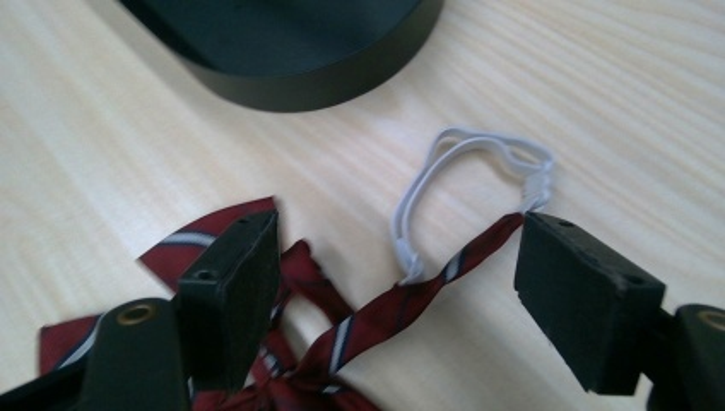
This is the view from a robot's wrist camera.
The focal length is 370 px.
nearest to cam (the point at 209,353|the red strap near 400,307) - The point at 209,353
